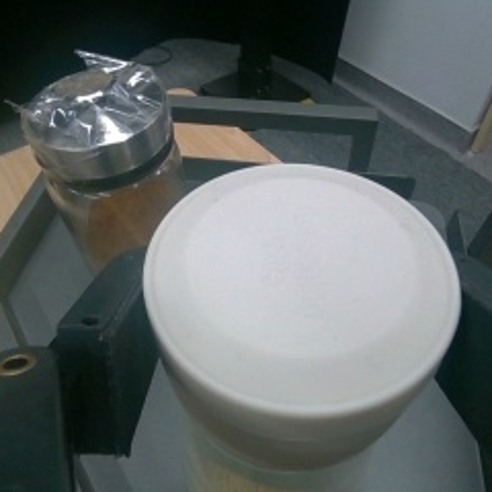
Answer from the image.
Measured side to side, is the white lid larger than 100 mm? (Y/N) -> N.
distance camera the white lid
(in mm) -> 81
